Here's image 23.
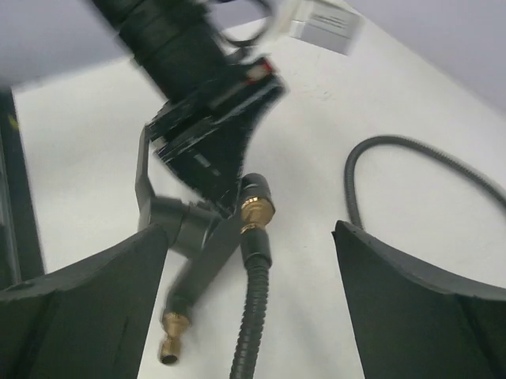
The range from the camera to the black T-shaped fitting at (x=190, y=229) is 277 millimeters.
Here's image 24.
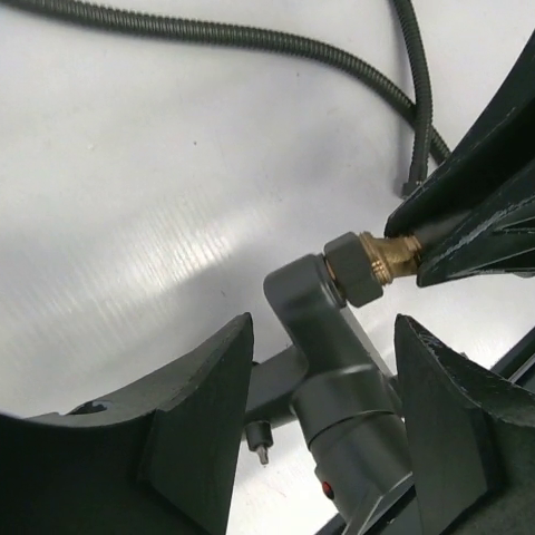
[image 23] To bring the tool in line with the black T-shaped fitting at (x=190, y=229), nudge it left.
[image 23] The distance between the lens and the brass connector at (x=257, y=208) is 240 millimeters.
